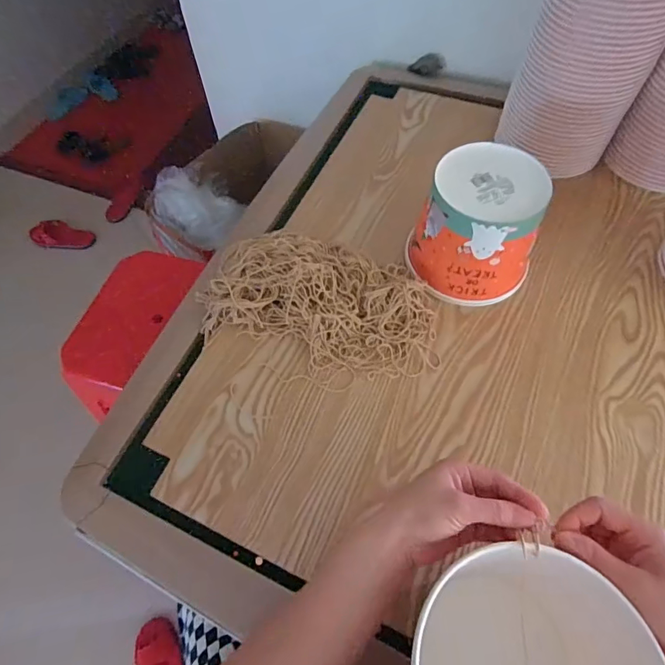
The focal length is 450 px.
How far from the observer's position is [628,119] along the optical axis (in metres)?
0.655

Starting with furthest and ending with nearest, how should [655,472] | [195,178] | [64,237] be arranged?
[64,237] → [195,178] → [655,472]

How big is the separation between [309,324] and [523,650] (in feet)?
1.245

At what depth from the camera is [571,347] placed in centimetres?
57.6

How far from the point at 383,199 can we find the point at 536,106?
0.843 feet

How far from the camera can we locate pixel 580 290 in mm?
612

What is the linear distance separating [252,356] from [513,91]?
1.828 feet

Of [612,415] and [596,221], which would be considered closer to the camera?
[612,415]

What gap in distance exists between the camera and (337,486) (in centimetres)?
50.2

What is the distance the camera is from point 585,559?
0.344 m

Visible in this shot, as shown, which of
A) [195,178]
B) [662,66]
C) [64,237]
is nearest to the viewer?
[662,66]

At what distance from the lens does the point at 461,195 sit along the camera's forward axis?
20.19 inches

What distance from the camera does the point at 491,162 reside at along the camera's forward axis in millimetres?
539

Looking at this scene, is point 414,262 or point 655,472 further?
point 414,262

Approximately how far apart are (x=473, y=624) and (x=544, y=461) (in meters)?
0.180

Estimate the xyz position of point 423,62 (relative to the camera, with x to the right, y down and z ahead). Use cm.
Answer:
(17.8, -52.9, 87.0)

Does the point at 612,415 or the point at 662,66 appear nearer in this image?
the point at 612,415

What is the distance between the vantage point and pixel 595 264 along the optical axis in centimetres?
63.1

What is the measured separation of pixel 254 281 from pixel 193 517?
0.281 metres

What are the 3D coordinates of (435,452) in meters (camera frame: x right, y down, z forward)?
(0.114, 0.134, 0.516)

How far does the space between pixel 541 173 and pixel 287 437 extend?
42.1cm

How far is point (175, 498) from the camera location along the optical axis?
499 mm

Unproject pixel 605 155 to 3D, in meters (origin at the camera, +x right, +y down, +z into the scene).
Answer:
(0.422, -0.274, 0.703)
